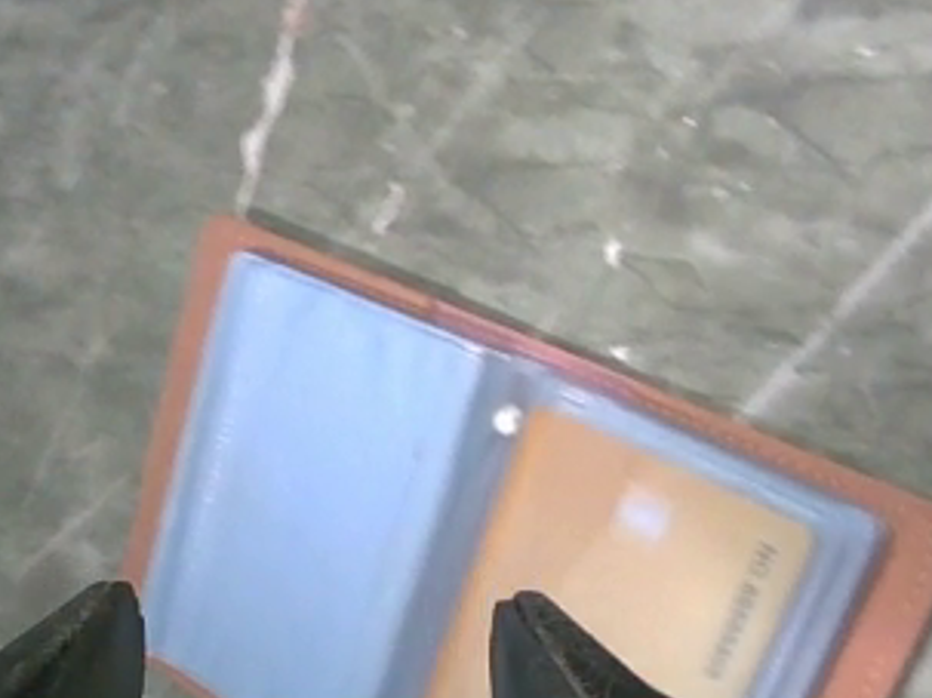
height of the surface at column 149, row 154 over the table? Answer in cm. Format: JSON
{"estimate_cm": 0.0}
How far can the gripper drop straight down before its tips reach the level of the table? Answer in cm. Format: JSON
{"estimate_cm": 8.6}
